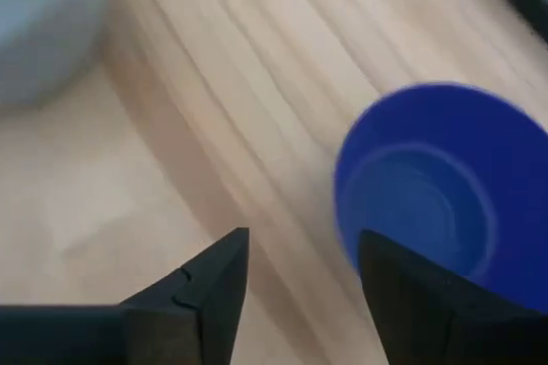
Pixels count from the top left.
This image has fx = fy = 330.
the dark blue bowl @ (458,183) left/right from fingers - 95 millimeters right
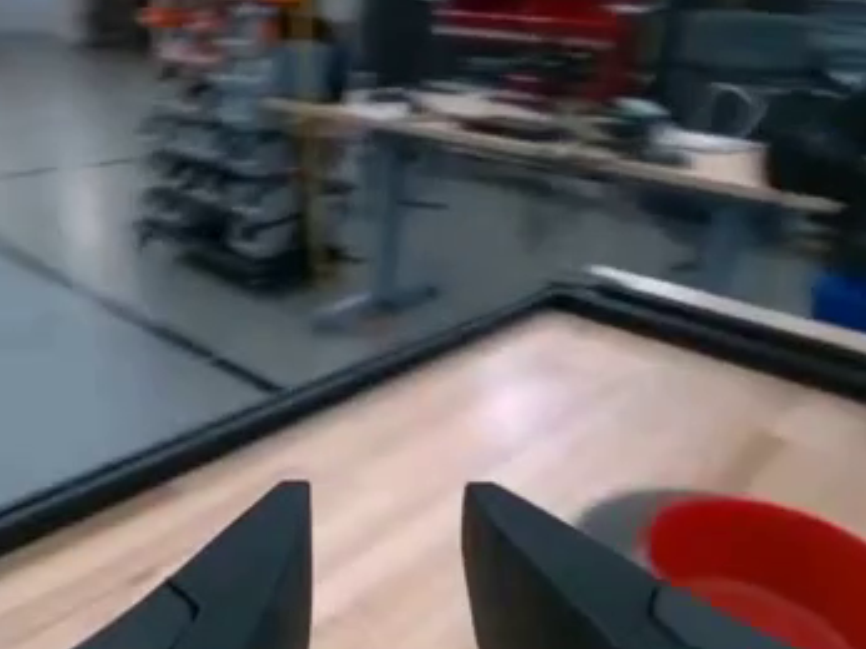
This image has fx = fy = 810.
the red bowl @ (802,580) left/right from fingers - 218 millimeters right
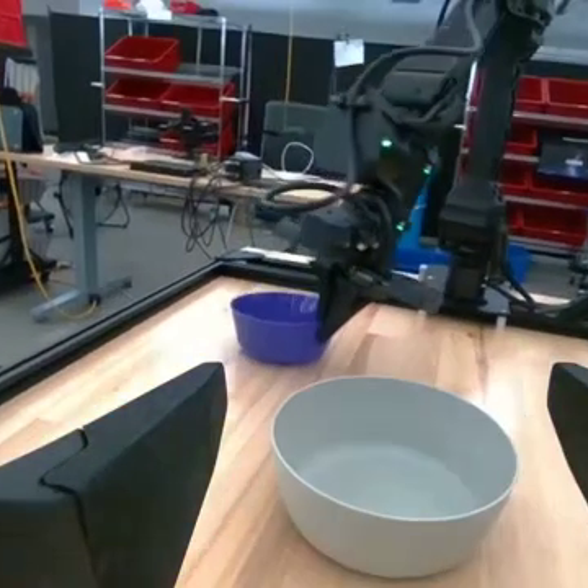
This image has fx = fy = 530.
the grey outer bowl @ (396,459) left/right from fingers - 28 millimeters right
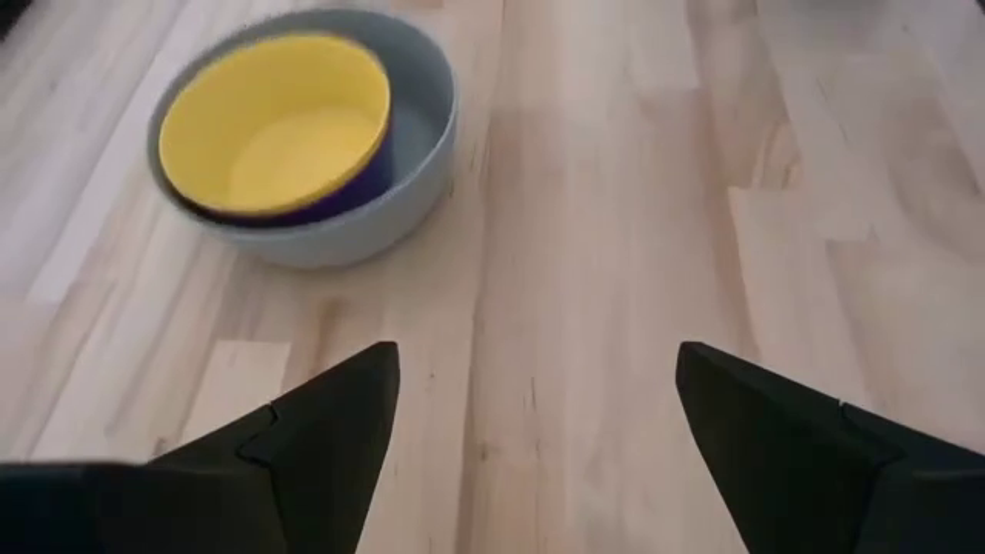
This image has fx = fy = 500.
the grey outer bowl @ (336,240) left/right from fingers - 87 millimeters left
